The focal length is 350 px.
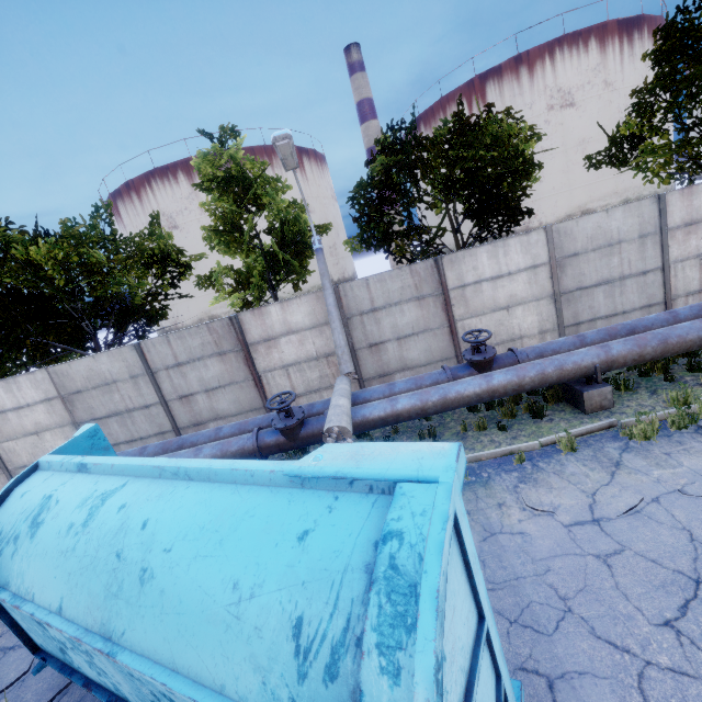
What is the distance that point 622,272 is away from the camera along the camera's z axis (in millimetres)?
9461

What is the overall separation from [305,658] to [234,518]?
1070mm

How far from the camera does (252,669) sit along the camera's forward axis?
2020 mm

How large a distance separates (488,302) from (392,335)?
2.79 metres

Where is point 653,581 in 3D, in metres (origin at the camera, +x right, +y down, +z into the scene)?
(3.36, 2.57, 3.90)

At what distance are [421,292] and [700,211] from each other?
7384 millimetres

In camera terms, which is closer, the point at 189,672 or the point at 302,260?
the point at 189,672

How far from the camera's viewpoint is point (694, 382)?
7.27 m

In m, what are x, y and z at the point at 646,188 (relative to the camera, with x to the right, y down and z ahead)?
(56.01, -30.86, 66.50)

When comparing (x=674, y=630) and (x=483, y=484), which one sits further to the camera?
(x=483, y=484)

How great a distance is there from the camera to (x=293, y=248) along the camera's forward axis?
48.3 ft

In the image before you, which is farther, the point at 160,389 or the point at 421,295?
the point at 160,389

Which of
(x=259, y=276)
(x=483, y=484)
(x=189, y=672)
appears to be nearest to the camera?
(x=189, y=672)

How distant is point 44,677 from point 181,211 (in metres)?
76.1

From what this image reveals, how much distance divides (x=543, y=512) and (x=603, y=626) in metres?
1.64

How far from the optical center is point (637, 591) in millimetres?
3850

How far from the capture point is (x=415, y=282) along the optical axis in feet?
31.4

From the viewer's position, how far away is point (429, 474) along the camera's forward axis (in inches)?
86.9

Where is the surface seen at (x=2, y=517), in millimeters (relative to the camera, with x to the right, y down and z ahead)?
(-4147, 1979, 4180)

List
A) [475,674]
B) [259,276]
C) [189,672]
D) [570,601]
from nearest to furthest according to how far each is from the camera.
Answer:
[475,674] → [189,672] → [570,601] → [259,276]

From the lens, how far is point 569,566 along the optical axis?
170 inches

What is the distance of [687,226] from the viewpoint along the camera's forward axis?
361 inches

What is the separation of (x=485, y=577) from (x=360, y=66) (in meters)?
75.2
